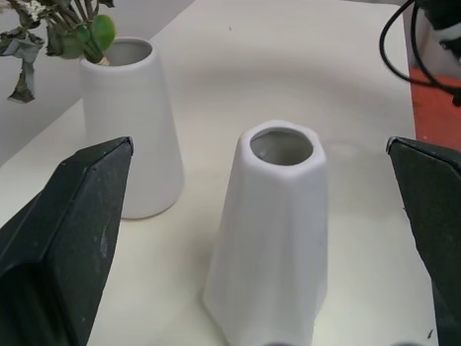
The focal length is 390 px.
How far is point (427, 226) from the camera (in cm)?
8.4
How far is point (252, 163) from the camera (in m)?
0.179
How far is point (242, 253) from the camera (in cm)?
20.0
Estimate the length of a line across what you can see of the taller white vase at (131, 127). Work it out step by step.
Real size ≈ 6.6 cm
Endpoints: (87, 136), (173, 119)
Apparent size = √((173 − 87)² + (136 − 119)²) = 88 px
